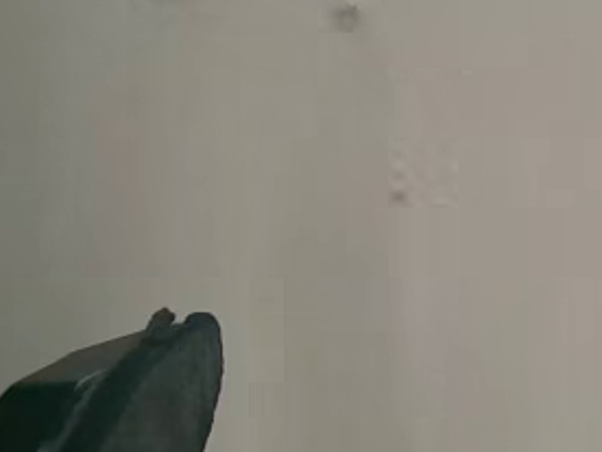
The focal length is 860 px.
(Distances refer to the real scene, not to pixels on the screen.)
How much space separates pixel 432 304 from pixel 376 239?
0.019 metres

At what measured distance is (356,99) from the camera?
0.650 ft

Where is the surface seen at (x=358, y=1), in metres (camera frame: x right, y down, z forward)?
(0.014, -0.054, 0.209)

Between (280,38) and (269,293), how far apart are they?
0.202 ft

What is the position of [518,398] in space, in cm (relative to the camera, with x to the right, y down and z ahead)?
(4.6, 3.7, 17.6)

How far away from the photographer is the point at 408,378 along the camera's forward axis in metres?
0.174

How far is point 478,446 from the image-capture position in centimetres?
17.0

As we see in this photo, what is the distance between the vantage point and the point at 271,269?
0.177 meters

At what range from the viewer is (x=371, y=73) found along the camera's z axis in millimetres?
202

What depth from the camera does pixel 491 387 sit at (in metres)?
0.176

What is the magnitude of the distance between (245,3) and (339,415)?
9.6 centimetres

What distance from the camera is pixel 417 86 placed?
0.667ft

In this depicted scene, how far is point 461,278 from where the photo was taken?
0.186 m

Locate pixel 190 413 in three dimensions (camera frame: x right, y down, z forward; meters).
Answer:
(-0.011, 0.020, 0.093)

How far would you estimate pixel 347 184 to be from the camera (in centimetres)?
18.9

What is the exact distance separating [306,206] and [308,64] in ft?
0.116
